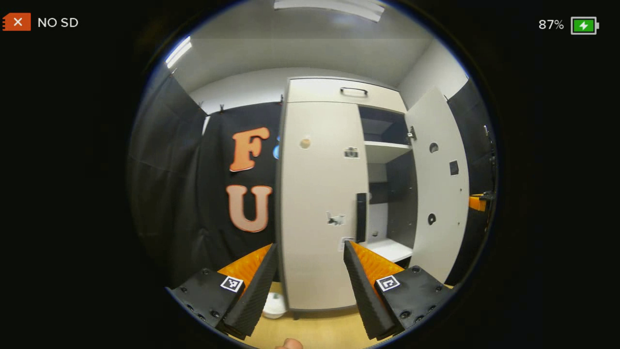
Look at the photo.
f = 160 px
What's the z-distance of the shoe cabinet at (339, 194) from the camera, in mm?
The depth is 418 millimeters.
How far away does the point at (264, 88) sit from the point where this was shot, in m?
Roughly 1.765 meters from the viewpoint.
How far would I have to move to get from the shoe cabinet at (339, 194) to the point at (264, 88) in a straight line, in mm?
Around 2109 millimeters, point to point.
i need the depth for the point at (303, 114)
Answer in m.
I'd estimate 0.493 meters.
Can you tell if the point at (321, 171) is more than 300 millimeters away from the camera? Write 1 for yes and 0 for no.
1
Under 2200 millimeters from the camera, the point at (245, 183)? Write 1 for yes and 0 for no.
1
